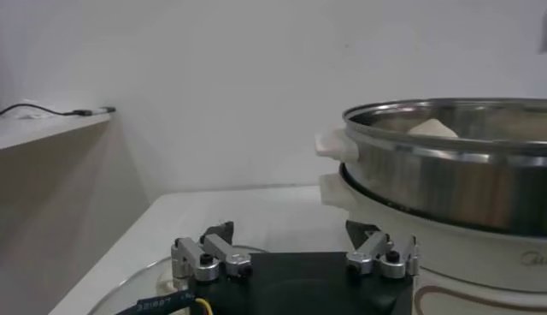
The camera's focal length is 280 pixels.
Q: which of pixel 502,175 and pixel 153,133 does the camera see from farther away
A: Pixel 153,133.
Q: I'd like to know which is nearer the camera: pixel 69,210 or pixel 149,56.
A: Pixel 149,56.
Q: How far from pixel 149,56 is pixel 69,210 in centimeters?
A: 48.6 cm.
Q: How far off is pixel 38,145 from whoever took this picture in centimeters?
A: 71.9 cm.
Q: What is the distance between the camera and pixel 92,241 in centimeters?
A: 80.5 cm.
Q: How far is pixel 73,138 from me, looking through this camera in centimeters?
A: 71.1 cm.
